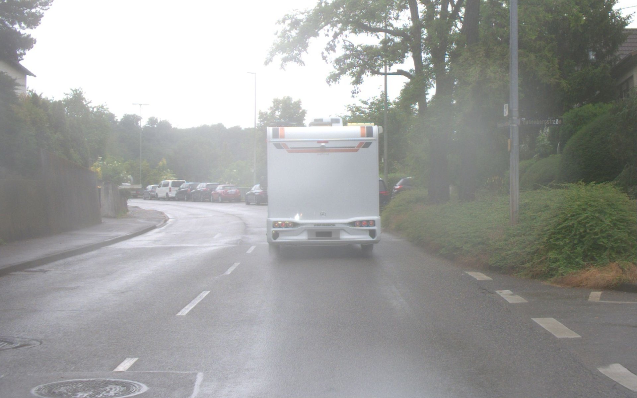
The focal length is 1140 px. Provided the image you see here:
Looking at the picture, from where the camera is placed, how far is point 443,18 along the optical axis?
28.4 meters

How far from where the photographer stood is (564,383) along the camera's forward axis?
8.85m

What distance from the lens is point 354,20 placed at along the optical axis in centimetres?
3067

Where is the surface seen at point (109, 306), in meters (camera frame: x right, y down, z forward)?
(-2.57, 1.37, 14.11)

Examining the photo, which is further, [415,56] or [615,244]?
[415,56]

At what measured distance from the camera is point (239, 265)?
20.6 metres

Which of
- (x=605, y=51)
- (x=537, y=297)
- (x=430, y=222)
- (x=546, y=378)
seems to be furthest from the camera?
(x=605, y=51)

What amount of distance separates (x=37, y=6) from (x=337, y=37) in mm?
12529

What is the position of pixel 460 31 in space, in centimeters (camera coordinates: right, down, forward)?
(408, -459, 3205)

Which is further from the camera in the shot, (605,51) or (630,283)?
(605,51)

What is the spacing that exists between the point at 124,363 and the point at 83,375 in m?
0.54

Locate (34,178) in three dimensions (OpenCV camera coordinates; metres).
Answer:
(-7.62, -0.44, 30.71)

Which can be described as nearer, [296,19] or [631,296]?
[631,296]

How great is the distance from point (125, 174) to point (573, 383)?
44.5 metres

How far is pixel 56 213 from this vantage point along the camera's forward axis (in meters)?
31.5

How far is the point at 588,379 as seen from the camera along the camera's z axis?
9054mm

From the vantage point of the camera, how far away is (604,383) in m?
9.02

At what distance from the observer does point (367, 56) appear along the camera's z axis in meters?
38.2

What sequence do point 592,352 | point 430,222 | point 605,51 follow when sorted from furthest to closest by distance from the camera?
point 605,51 → point 430,222 → point 592,352

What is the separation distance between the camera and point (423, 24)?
32.8m

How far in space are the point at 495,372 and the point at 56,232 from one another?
2373cm

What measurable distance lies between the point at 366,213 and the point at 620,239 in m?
6.17

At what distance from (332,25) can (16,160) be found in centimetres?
948
